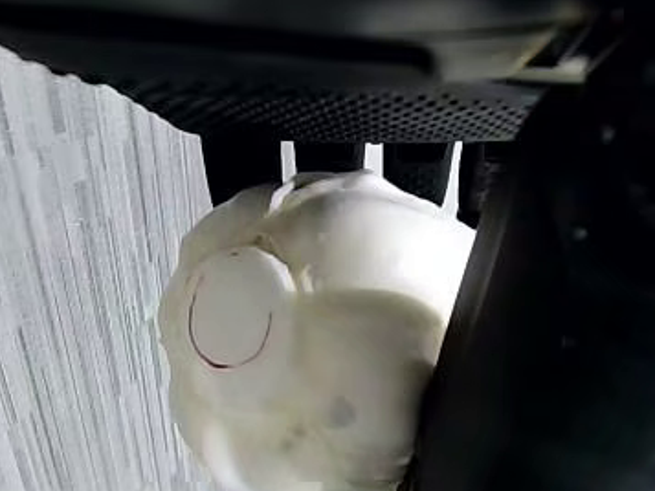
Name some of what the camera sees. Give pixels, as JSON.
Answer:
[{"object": "cut stalk", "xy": [239, 317]}]

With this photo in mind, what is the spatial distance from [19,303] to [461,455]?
44.89 inches

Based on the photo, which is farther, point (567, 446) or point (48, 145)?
point (48, 145)

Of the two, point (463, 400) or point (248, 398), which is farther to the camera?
point (248, 398)

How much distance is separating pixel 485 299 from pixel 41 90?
3.781 ft

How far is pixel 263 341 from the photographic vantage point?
0.296ft

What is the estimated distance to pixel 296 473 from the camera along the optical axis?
0.088 metres

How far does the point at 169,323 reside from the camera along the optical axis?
0.351 ft

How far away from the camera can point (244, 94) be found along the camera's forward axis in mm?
78

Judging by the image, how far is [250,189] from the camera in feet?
0.372

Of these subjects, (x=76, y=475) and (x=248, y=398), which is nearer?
(x=248, y=398)

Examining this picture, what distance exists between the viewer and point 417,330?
0.084 meters

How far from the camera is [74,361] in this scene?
1.198 meters

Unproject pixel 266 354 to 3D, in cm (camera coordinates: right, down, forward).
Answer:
(-1.0, 1.8, 9.0)

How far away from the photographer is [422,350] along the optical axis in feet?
0.270

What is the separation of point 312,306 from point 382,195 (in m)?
0.027

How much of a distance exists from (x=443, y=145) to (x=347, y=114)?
3.7cm

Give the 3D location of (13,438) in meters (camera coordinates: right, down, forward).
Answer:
(-0.585, 0.366, 1.059)
